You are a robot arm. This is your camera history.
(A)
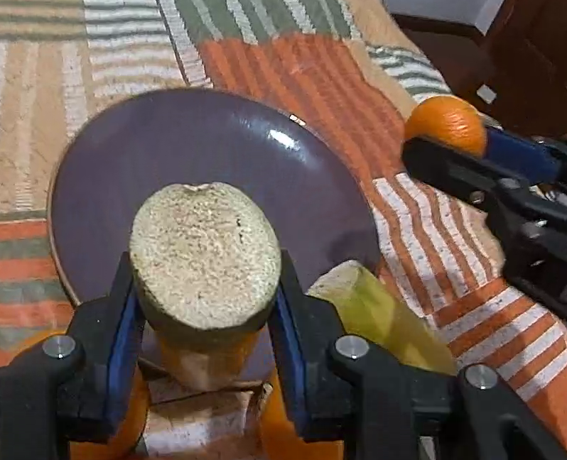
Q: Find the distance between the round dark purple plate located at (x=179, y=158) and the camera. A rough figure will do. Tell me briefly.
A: The depth is 26 centimetres.
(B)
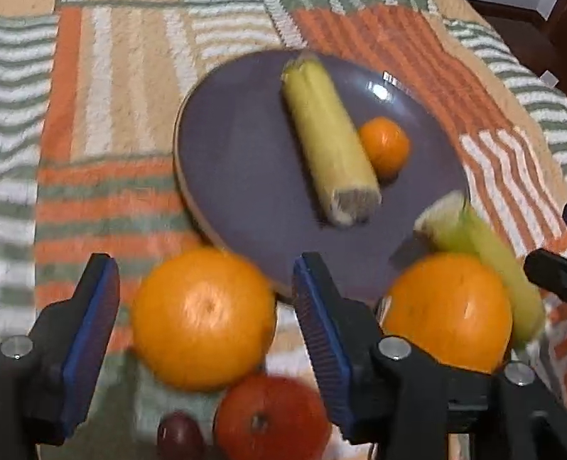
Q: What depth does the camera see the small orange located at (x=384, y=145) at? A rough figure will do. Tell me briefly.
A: Approximately 26 centimetres.
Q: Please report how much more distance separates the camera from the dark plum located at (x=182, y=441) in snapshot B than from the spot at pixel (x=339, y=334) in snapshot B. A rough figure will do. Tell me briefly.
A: 7 centimetres farther.
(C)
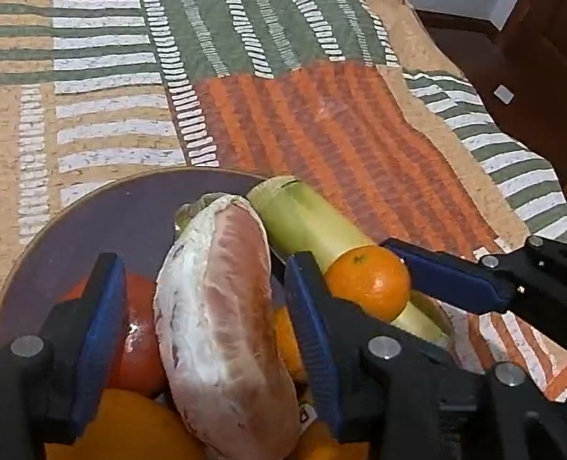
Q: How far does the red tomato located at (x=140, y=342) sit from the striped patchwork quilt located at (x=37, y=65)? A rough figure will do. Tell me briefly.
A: I get 23 centimetres.
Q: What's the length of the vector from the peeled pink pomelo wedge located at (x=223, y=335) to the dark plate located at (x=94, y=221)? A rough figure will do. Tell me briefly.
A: Around 9 centimetres, point to point.
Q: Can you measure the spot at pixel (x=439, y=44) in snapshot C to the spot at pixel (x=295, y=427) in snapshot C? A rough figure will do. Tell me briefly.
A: I'd say 188 centimetres.
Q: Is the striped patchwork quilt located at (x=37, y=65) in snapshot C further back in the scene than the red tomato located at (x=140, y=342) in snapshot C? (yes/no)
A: yes
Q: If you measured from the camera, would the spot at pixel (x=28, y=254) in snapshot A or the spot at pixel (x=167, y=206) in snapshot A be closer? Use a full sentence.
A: The spot at pixel (x=167, y=206) in snapshot A is in front.
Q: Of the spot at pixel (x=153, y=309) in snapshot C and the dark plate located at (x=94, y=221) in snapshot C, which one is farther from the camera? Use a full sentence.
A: The dark plate located at (x=94, y=221) in snapshot C is further away.
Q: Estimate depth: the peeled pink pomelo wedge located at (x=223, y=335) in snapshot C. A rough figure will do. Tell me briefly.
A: 13 centimetres, roughly.
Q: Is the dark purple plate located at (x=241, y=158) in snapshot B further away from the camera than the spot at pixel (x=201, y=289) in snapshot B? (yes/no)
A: yes
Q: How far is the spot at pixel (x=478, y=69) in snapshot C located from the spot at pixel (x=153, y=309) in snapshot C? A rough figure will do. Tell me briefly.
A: Just about 189 centimetres.
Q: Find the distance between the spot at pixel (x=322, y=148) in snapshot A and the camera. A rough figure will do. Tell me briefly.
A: Looks like 30 centimetres.
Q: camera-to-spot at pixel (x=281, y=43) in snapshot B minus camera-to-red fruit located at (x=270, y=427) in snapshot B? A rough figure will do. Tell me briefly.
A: 20 centimetres.
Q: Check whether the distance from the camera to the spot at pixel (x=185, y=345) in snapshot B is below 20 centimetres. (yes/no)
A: yes
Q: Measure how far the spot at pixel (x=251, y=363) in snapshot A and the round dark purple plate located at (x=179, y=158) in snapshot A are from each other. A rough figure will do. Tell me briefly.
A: About 13 centimetres apart.
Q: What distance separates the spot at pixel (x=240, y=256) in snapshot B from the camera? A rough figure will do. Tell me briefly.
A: I'd estimate 21 centimetres.
